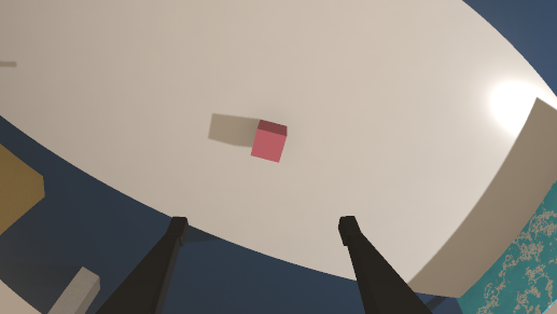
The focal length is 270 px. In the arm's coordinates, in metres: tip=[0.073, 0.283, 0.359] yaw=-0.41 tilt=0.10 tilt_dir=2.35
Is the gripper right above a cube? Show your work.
Cube: pixel (269, 140)
Where the gripper would land: (280, 94)
Offset right in the picture: about -0.015 m
Offset up in the picture: about -0.062 m
Picture right, in the arm's axes = (cos(yaw), sin(yaw)) = (cos(-0.41), sin(-0.41)) = (0.917, -0.399)
Picture up, in the arm's axes = (-sin(yaw), cos(yaw)) = (0.399, 0.917)
Move = offset right * picture right + offset up * picture up = -0.015 * (0.917, -0.399) + (-0.062) * (0.399, 0.917) = (-0.038, -0.051) m
Goal = tip + move = (0.073, 0.283) + (-0.038, -0.051) = (0.035, 0.232) m
Length of the move = sqrt((-0.038)^2 + (-0.051)^2) = 0.064 m
Lined up (within 0.02 m)? 0.064 >= 0.02, so no
